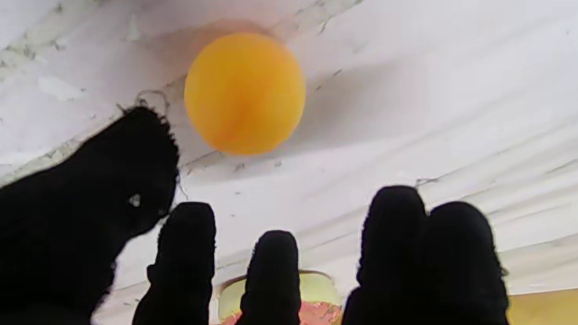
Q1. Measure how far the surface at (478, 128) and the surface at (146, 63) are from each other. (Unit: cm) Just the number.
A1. 15.2

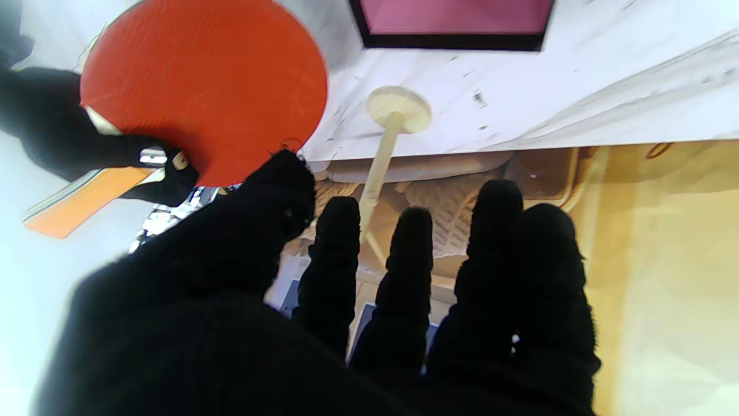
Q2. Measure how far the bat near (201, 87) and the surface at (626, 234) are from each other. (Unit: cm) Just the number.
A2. 48.7

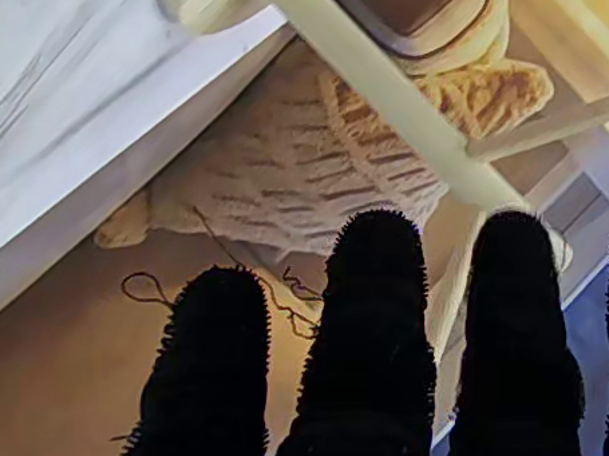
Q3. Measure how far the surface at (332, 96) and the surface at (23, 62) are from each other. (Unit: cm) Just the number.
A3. 28.4

